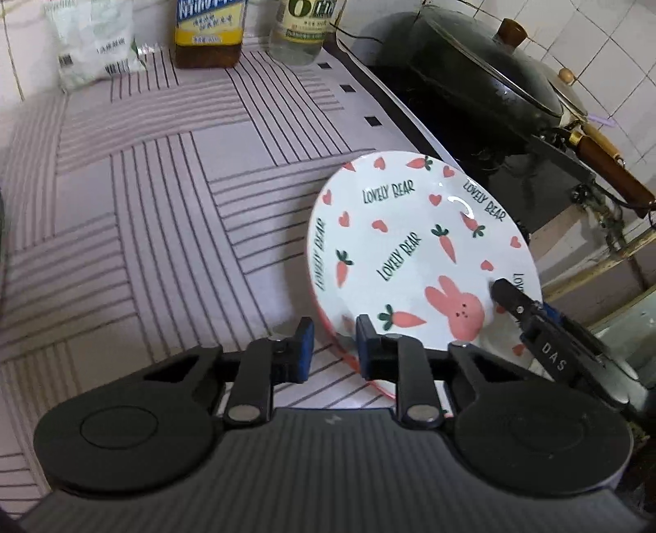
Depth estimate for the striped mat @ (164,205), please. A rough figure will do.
The depth of the striped mat @ (164,205) is 19 centimeters.
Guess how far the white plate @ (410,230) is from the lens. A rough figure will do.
The distance from the camera to the white plate @ (410,230) comes out to 23 centimeters.
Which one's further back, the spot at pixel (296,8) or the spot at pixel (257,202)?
As for the spot at pixel (296,8) and the spot at pixel (257,202), the farther away is the spot at pixel (296,8).
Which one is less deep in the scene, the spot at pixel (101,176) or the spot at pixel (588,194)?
Comparing the spot at pixel (101,176) with the spot at pixel (588,194), the nearer to the camera is the spot at pixel (101,176).
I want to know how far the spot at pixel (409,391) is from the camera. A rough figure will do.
The spot at pixel (409,391) lies at roughly 7 centimeters from the camera.
